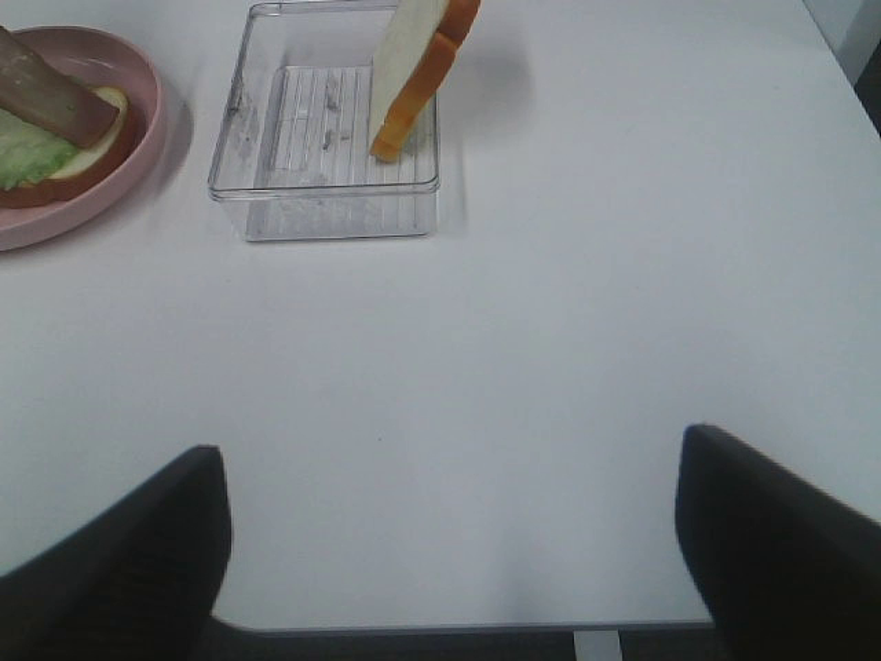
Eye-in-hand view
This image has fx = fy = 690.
How far away along the pointing direction is the bread at column 415, row 58 from the gripper fingertips in cm? Return JSON.
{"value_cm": 33.7}
How much lateral travel brings the tool tip in line with the bread at column 415, row 58 in cm? Return JSON. Use signs: + is right.
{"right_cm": -0.8}
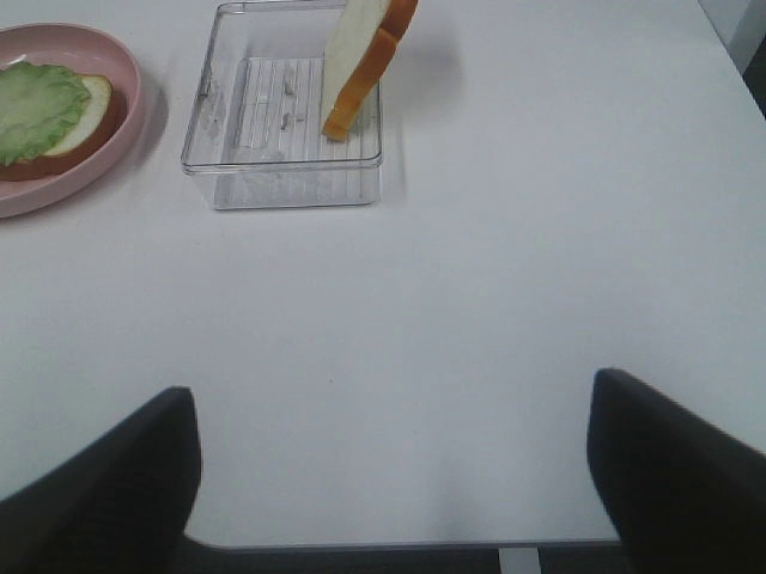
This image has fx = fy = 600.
How far away along the pointing direction is the bread at column 97, row 124 from the gripper fingertips in cm? Return JSON.
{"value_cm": 36.1}
How much lateral travel brings the tool tip in line with the bread at column 97, row 124 in cm? Return JSON. Positive means right.
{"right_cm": -20.5}
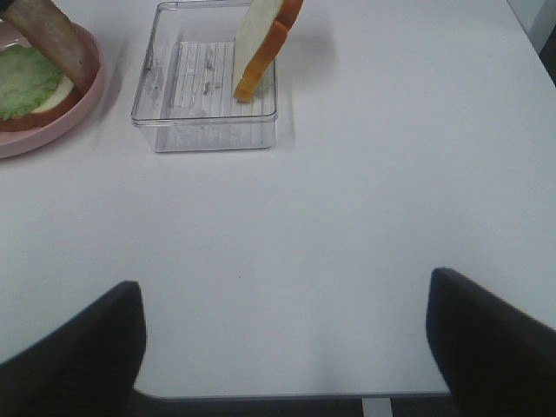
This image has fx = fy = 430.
How far away along the pointing direction is the pink plate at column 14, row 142 from the gripper fingertips in cm? Return JSON.
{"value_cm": 30.2}
How much lateral travel brings the tool tip in line with the pink plate in cm? Return JSON. Use signs: + is right.
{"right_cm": -23.9}
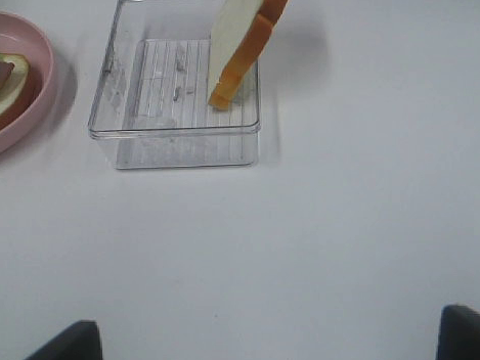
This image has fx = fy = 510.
How far away along the pointing direction is the bread at column 11, row 101 from the gripper fingertips in cm? Return JSON.
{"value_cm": 35.6}
How much lateral travel brings the tool tip in line with the bread at column 11, row 101 in cm? Return JSON. Use signs: + is right.
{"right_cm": -20.8}
